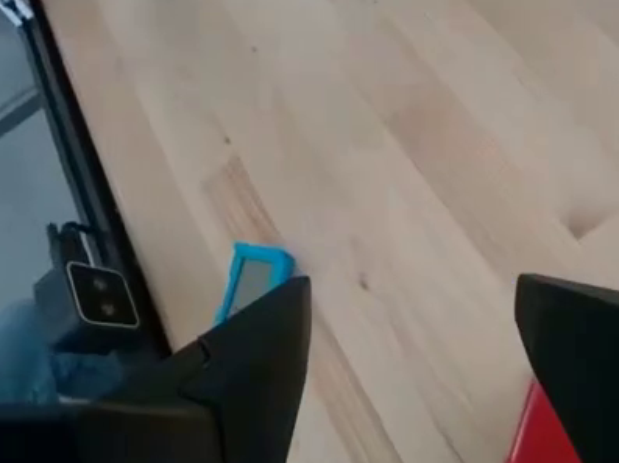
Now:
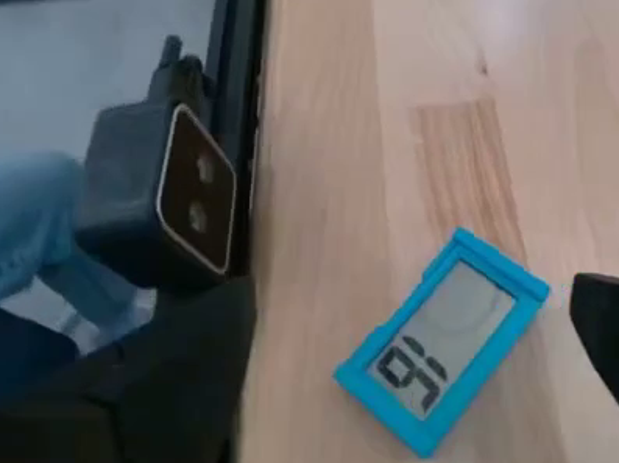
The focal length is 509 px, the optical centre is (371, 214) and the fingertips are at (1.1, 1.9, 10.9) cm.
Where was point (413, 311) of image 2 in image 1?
[232, 293]
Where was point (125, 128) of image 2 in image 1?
[48, 289]
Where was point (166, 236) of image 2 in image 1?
[94, 326]
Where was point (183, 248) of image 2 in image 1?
[107, 326]
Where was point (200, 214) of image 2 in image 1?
[109, 305]
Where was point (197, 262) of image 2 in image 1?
[119, 329]
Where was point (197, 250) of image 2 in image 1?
[116, 323]
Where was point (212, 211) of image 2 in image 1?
[115, 300]
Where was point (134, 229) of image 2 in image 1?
[77, 331]
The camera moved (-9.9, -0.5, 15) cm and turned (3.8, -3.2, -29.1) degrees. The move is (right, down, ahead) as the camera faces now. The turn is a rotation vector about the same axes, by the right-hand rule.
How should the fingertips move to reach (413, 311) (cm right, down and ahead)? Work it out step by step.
In image 1: (232, 293)
Lens distortion: small
With the camera's turn undone = (232, 293) rotated by (-3.8, 3.2, 29.1) degrees = (231, 255)
Disparity in x = 231 − 413 = -182 px
Pixels from centre = 231 − 371 = -140 px
Depth = (focal length × move right − pixels from centre × move ahead) ÷ disparity = (509 × (-9.9) − (-140) × 15) ÷ (-182) = (-5039.1 − (-2100)) ÷ (-182) = -2939.1 ÷ (-182) = 16.1 cm
Right of the camera = (x − centre x) × depth ÷ focal length = (413 − 371) × 16.1 ÷ 509 = 1.3 cm
Down from the camera = (y − centre y) × depth ÷ focal length = (311 − 214) × 16.1 ÷ 509 = 3.1 cm
Offset = (right, down, depth) − fingertips = (1.3, 3.1, 16.1) − (1.1, 1.9, 10.9) = (0.2, 1.2, 5.2) cm
Is that point where the fingertips would close? no
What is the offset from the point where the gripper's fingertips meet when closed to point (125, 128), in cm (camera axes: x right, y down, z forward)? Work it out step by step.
In image 1: (48, 289)
Lens distortion: too large to triangulate
Depth ≈ 14.4 cm
Right of the camera = (x − centre x) × depth ÷ focal length = (125 − 371) × 14.4 ÷ 509 = -7.0 cm
Down from the camera = (y − centre y) × depth ÷ focal length = (128 − 214) × 14.4 ÷ 509 = -2.4 cm
Offset = (right, down, depth) − fingertips = (-7.0, -2.4, 14.4) − (1.1, 1.9, 10.9) = (-8.1, -4.3, 3.5) cm
Is that point where the fingertips would close? no
